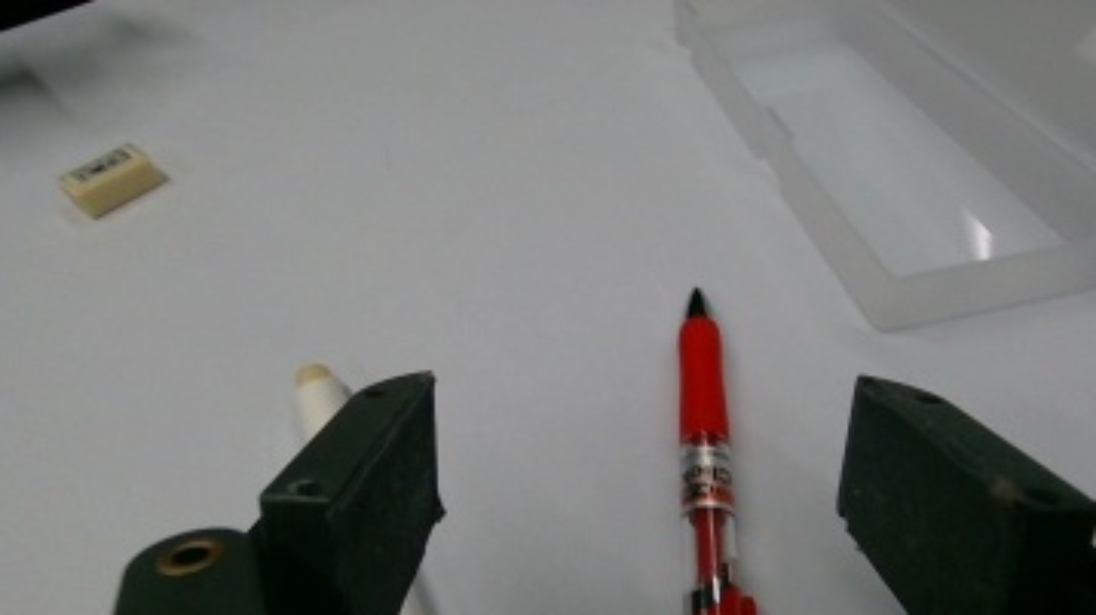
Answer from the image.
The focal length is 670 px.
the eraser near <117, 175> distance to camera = 27.4 cm
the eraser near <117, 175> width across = 2.2 cm
